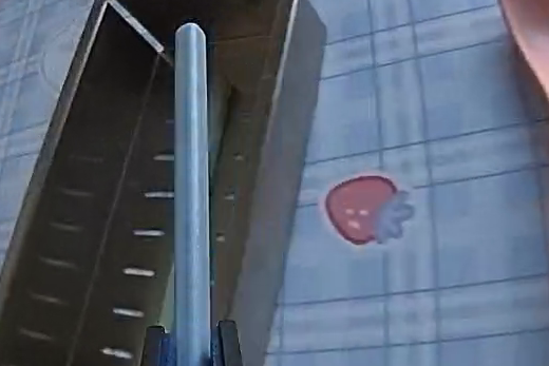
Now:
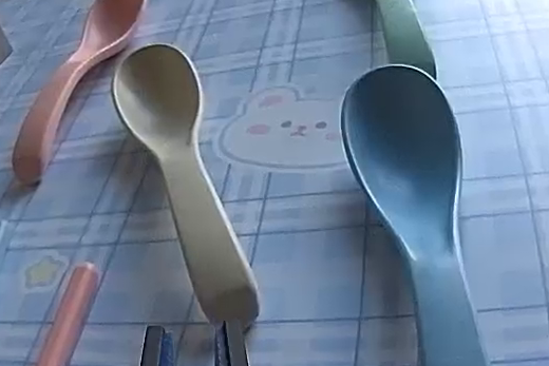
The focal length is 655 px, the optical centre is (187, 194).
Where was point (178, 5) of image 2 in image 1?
out of view
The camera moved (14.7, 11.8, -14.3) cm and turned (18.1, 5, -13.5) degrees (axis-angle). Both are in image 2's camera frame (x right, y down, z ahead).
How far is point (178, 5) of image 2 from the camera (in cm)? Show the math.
Same point in image 1: out of view, so can't triangulate
Depth by eye ≈ 35.9 cm
